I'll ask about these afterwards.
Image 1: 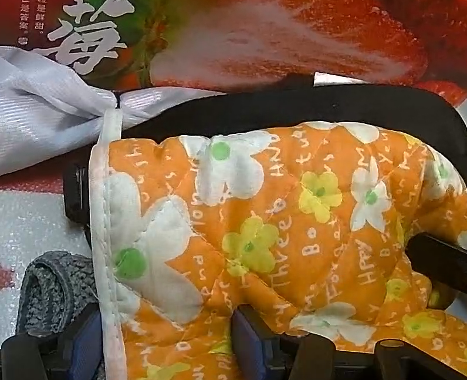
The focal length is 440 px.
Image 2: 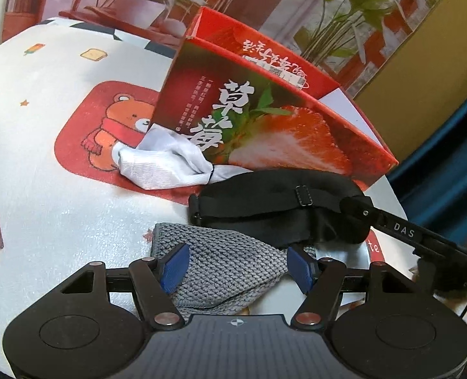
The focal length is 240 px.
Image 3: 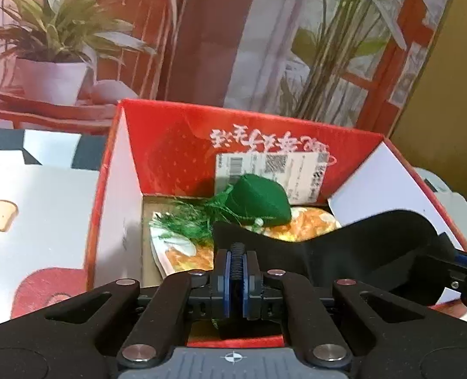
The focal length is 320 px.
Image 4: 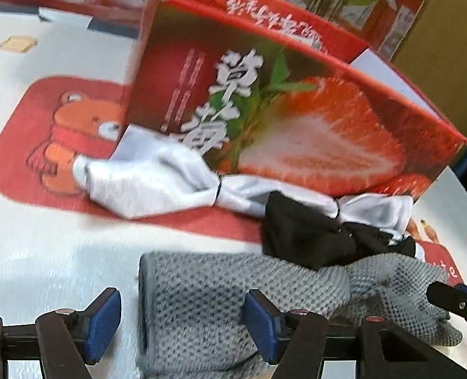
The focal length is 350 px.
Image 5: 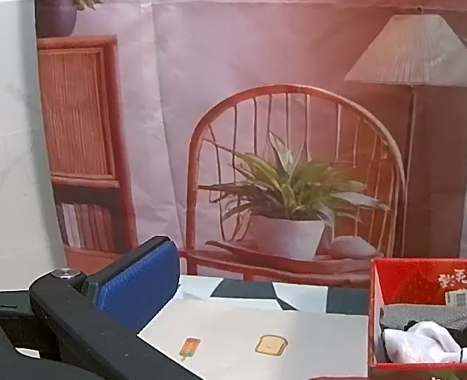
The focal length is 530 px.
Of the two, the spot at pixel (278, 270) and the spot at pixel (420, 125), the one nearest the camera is the spot at pixel (420, 125).
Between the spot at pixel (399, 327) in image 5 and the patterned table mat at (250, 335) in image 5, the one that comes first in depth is the spot at pixel (399, 327) in image 5.
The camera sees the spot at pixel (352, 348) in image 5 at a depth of twenty-eight inches.
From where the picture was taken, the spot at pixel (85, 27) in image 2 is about fourteen inches away.
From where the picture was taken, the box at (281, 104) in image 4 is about nine inches away.
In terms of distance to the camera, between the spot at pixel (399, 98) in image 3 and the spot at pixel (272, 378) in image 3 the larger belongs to the spot at pixel (399, 98) in image 3.
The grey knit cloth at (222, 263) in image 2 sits six inches from the camera.
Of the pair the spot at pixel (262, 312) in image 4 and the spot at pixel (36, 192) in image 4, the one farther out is the spot at pixel (36, 192) in image 4.
